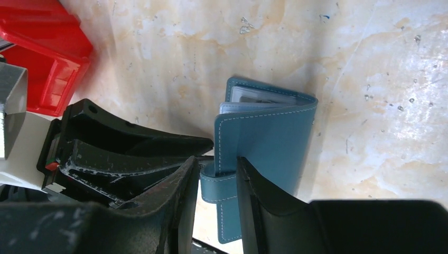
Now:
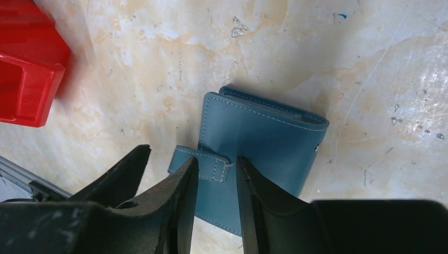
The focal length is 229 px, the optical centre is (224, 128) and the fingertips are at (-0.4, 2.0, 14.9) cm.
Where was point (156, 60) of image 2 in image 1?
[174, 54]
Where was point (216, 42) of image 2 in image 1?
[226, 38]
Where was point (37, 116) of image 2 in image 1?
[58, 106]
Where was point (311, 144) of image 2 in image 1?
[304, 124]
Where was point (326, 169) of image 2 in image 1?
[316, 141]
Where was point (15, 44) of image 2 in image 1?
[48, 39]
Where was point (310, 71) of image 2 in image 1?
[302, 60]
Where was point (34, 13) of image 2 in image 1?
[63, 14]
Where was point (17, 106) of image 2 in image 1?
[42, 96]
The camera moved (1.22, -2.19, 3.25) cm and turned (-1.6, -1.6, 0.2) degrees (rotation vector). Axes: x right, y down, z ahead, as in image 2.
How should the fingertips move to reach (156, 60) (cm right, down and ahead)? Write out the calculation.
Same point in image 1: (174, 54)
Lens distortion: small
Corrected for the turn = (174, 54) rotated by (1.6, 1.6, -0.2) degrees = (180, 47)
Parallax in x = 180 - 156 = 24 px
Pixels from centre = 180 - 224 = -44 px
Depth = (focal length * move right - pixels from centre * move ahead) / parallax = (229 * 1.22 - (-44) * 3.25) / 24 = (279.38 - (-143)) / 24 = 422.38 / 24 = 17.6 cm
Right of the camera = (x - centre x) * depth / focal length = (156 - 224) * 17.6 / 229 = -5.2 cm
Down from the camera = (y - centre y) * depth / focal length = (60 - 128) * 17.6 / 229 = -5.2 cm
From the fingertips = (right, down, depth) - fingertips = (-5.2, -5.2, 17.6) - (-0.4, 2.0, 14.9) = (-4.8, -7.2, 2.7) cm
Between the fingers? no
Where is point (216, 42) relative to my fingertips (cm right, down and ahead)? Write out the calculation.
Same point in image 1: (226, 38)
Lens distortion: small
Corrected for the turn = (226, 38) rotated by (1.6, 1.6, -0.2) degrees = (232, 30)
Parallax in x = 232 - 216 = 16 px
Pixels from centre = 232 - 224 = 8 px
Depth = (focal length * move right - pixels from centre * move ahead) / parallax = (229 * 1.22 - 8 * 3.25) / 16 = (279.38 - 26) / 16 = 253.38 / 16 = 15.8 cm
Right of the camera = (x - centre x) * depth / focal length = (216 - 224) * 15.8 / 229 = -0.6 cm
Down from the camera = (y - centre y) * depth / focal length = (42 - 128) * 15.8 / 229 = -5.9 cm
From the fingertips = (right, down, depth) - fingertips = (-0.6, -5.9, 15.8) - (-0.4, 2.0, 14.9) = (-0.2, -7.9, 0.9) cm
Between the fingers? no
